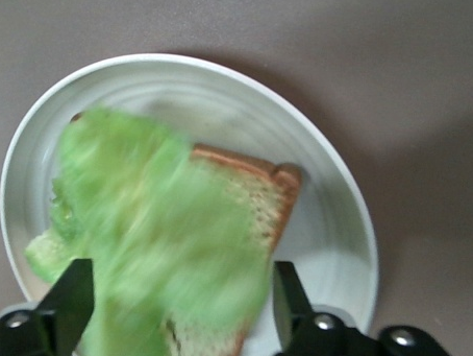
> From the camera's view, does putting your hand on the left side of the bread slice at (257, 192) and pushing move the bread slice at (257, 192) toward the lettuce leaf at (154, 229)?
no
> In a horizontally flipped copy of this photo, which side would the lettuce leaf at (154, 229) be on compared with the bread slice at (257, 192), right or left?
right
